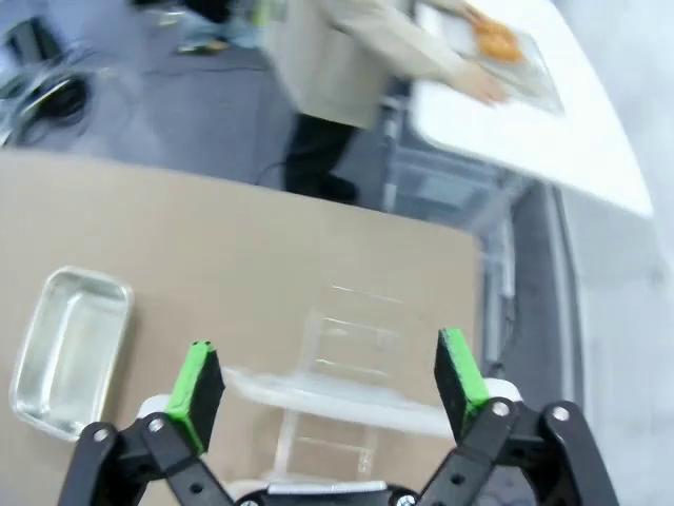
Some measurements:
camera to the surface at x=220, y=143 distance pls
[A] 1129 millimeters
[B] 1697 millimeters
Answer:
B
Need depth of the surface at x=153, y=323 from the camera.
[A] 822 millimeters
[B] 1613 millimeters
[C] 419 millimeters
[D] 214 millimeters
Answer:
C
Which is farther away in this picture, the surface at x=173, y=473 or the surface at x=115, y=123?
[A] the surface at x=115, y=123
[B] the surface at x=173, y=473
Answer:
A
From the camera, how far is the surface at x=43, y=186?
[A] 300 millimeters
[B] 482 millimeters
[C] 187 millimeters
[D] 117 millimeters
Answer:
B
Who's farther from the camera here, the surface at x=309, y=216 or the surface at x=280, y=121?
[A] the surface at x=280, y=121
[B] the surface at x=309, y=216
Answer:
A
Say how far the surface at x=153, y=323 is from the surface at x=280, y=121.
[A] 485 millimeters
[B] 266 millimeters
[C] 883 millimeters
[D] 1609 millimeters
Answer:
D
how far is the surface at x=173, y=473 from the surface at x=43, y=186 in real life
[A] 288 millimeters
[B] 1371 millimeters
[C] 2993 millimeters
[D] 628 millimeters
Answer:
D
